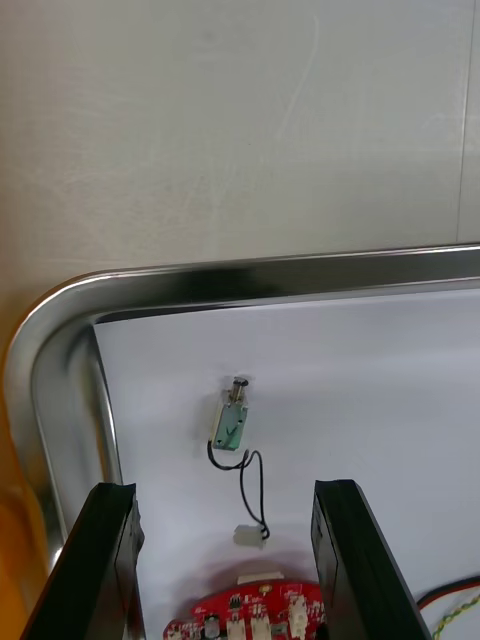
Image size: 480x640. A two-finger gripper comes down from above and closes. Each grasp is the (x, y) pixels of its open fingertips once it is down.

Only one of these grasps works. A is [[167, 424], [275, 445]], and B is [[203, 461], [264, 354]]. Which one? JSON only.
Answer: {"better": "A", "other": "slips"}

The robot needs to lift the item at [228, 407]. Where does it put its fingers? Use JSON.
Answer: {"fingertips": [[190, 400], [270, 417]]}

